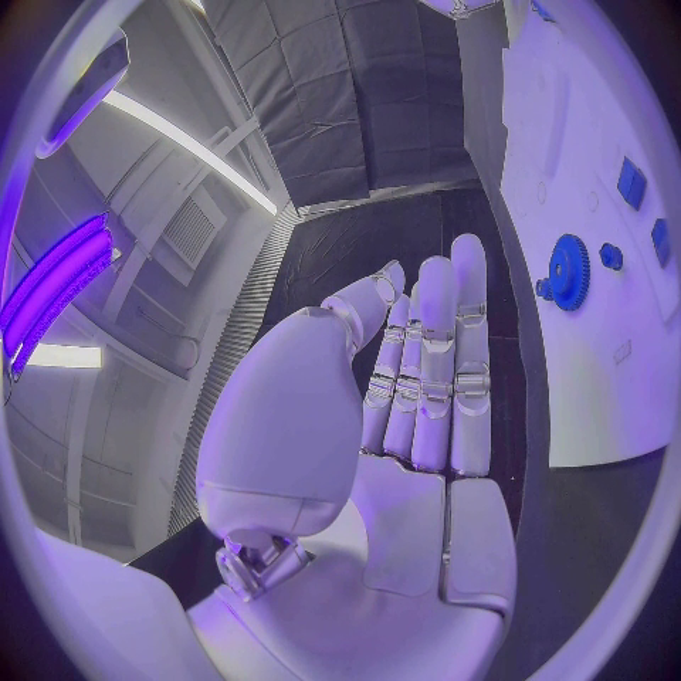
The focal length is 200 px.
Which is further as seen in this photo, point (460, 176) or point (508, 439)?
point (460, 176)

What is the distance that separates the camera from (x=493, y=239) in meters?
0.705

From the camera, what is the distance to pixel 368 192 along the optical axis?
3.591 ft

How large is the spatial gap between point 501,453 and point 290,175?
1.638 m

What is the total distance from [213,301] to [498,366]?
189.4 cm

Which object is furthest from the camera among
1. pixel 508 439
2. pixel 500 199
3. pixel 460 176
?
pixel 460 176

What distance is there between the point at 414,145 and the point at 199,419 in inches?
77.05

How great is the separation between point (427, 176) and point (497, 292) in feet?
2.259

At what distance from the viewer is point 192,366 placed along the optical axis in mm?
1256

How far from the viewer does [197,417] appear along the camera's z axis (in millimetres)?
1135

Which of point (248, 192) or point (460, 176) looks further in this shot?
point (248, 192)

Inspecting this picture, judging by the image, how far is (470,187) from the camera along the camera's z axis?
0.844 m

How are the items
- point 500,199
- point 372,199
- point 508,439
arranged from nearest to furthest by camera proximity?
point 500,199
point 508,439
point 372,199

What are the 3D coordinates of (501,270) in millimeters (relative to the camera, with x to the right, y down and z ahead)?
(695, -255, 658)

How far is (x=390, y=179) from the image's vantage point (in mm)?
1009

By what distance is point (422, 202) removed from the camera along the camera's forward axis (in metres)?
0.933

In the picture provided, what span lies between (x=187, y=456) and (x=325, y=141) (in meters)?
1.905

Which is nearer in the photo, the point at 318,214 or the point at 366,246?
the point at 366,246

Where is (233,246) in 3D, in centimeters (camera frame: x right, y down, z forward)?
(-101.6, -71.5, 153.0)

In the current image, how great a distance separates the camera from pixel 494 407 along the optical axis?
54.5 centimetres

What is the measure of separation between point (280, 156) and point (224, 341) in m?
1.104

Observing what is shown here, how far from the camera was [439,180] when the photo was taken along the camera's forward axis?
0.908 metres

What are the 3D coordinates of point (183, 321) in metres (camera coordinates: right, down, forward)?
(-1.304, -0.139, 1.253)
